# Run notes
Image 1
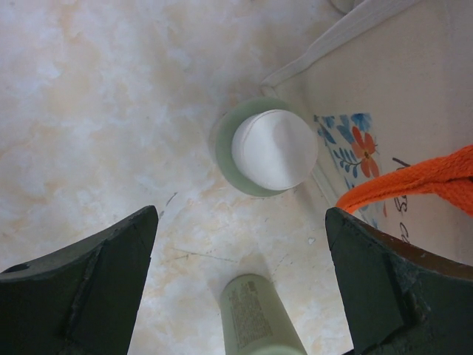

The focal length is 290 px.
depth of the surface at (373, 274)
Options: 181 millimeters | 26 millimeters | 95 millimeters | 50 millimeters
95 millimeters
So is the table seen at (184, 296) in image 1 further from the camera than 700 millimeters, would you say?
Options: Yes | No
No
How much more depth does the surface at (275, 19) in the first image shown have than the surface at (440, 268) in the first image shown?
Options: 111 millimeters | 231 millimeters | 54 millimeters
231 millimeters
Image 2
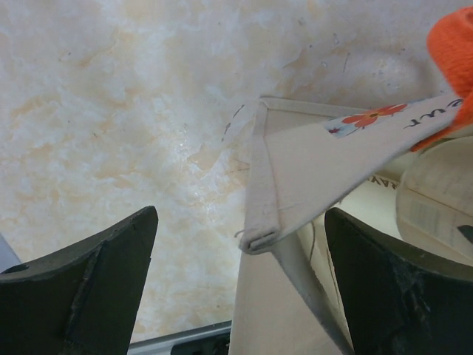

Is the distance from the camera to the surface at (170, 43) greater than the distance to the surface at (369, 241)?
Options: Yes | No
Yes
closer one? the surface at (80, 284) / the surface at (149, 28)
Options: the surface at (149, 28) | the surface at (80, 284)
the surface at (80, 284)
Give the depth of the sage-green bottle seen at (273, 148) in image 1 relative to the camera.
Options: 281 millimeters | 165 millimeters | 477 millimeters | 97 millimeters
165 millimeters
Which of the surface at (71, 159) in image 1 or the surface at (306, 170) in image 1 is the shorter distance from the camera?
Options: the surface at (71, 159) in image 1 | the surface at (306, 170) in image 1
the surface at (306, 170) in image 1
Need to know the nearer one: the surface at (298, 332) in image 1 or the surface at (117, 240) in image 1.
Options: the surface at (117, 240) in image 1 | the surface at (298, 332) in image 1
the surface at (117, 240) in image 1
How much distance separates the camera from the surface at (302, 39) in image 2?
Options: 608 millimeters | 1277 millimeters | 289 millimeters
289 millimeters
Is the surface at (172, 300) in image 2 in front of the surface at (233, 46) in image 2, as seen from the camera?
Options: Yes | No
No
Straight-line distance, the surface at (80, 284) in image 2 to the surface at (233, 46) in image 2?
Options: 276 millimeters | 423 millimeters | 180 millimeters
276 millimeters
